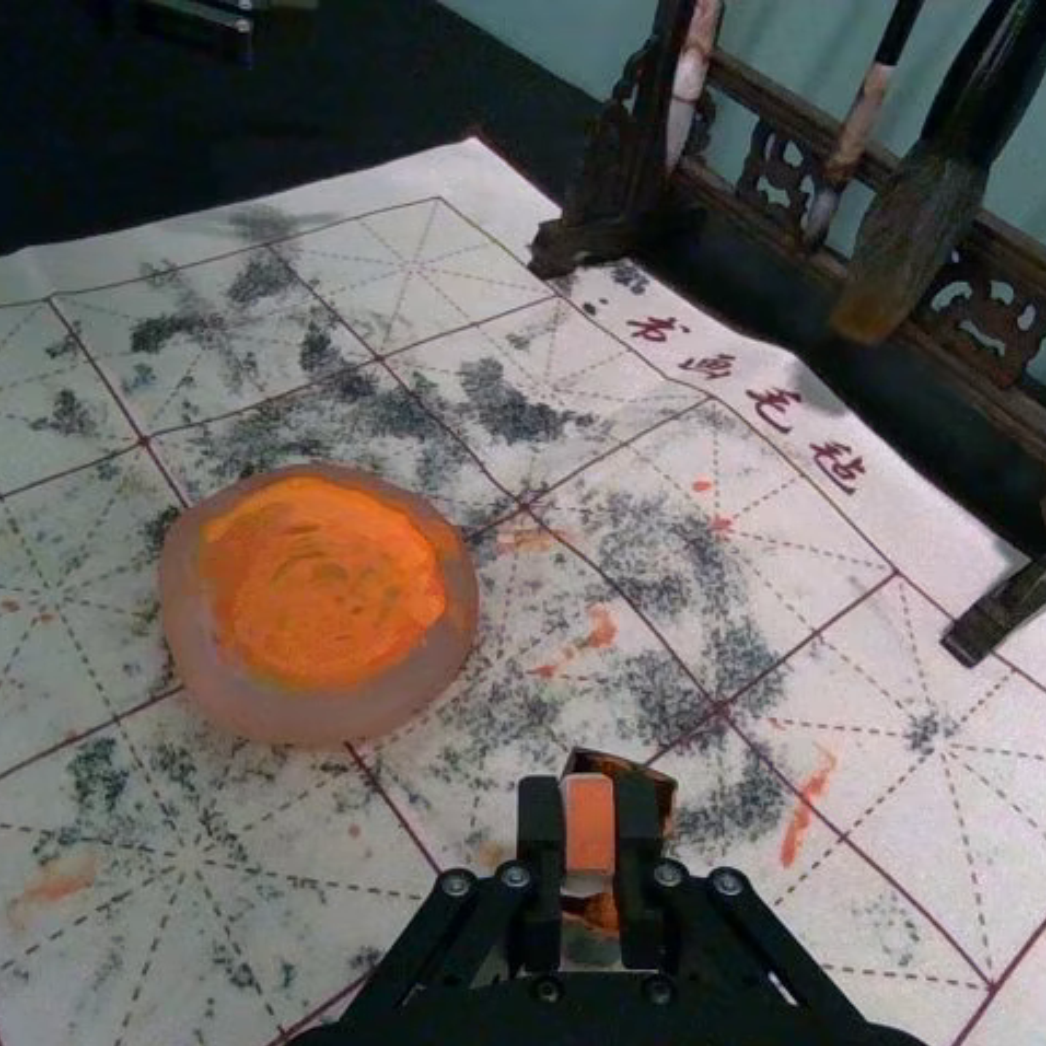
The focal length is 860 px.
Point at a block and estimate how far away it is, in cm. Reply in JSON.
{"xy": [591, 837], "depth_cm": 14.8}
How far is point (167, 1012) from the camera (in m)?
0.20
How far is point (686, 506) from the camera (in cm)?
31.5
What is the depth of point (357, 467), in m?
0.32
